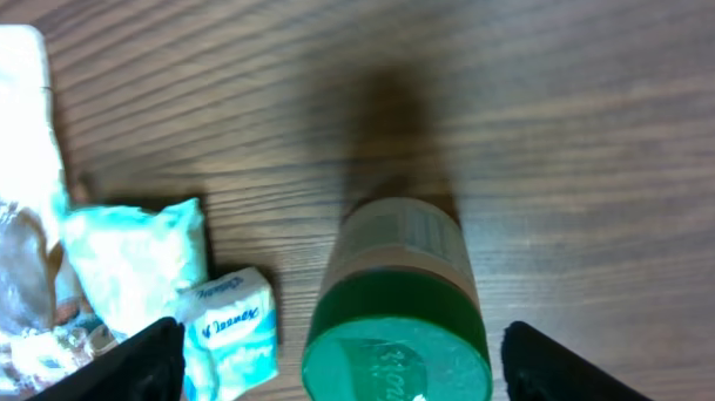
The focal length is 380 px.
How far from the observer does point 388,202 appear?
185 millimetres

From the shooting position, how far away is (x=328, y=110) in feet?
0.570

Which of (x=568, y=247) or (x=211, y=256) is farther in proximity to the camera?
(x=211, y=256)

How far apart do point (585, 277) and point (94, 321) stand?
0.939 feet

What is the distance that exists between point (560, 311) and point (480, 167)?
0.100 metres

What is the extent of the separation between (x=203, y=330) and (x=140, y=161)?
9.4 centimetres

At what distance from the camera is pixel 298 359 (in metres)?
0.254

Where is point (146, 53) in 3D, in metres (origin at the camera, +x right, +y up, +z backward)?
(-0.096, 0.067, -0.171)

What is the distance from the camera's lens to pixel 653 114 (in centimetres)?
15.8

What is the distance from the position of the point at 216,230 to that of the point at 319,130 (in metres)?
0.086

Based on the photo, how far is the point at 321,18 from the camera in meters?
0.156

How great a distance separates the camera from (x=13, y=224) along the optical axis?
7.55 inches

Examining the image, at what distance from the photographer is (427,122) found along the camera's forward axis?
0.561 ft

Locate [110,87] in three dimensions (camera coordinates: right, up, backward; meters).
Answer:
(-0.119, 0.055, -0.181)

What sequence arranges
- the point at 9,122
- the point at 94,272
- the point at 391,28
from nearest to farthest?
1. the point at 391,28
2. the point at 9,122
3. the point at 94,272

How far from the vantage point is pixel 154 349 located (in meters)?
0.081

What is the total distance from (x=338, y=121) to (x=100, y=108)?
0.120 metres

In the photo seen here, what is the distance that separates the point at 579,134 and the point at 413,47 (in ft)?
0.268

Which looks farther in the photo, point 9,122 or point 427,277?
point 9,122

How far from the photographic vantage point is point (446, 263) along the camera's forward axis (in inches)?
5.59

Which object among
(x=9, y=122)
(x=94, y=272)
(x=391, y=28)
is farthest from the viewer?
(x=94, y=272)

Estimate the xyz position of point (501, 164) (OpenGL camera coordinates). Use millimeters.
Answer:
(67, 17, -176)

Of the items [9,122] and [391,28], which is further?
[9,122]
